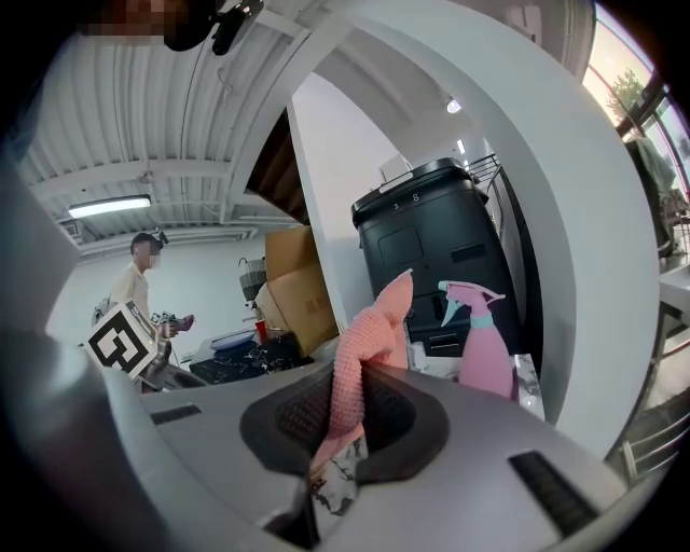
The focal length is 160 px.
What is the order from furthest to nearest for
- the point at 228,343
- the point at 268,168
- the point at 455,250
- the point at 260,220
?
the point at 260,220
the point at 268,168
the point at 228,343
the point at 455,250

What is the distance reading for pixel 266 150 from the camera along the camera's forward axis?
153.9 centimetres

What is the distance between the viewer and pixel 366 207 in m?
0.601

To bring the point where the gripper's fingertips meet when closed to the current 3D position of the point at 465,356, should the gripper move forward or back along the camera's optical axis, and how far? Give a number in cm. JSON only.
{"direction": "forward", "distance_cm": 9.3}

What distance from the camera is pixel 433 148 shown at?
11.940ft

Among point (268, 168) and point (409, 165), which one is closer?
point (409, 165)

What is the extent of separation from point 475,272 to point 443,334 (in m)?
0.238

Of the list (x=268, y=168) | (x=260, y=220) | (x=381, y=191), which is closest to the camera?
(x=381, y=191)

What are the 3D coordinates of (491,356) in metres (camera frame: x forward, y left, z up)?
(0.163, -0.189, -0.100)

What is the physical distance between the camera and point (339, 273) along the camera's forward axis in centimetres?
82.1

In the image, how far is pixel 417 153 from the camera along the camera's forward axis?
3.831 m

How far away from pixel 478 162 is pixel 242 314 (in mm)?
7759

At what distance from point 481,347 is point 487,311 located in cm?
5.1

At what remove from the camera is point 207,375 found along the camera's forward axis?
18.74 inches

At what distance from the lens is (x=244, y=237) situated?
2.977 meters

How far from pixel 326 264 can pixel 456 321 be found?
2.090ft

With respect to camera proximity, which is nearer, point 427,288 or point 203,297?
point 427,288

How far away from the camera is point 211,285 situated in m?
2.448

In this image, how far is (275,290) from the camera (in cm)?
80.6

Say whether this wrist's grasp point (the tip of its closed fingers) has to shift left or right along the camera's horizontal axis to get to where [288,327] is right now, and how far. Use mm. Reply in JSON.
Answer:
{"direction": "left", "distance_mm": 307}

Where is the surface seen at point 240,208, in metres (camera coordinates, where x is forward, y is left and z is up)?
(2.315, 1.793, 1.205)

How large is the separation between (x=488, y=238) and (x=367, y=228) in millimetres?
455

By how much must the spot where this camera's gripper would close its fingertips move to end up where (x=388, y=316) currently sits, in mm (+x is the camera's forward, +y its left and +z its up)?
(8, -36, 27)

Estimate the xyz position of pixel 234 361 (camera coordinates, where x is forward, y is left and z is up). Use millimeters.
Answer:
(568, 482, -345)

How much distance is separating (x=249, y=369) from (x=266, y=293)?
40.4cm

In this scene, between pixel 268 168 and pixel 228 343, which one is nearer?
pixel 228 343

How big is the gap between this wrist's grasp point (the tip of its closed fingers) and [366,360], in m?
0.020
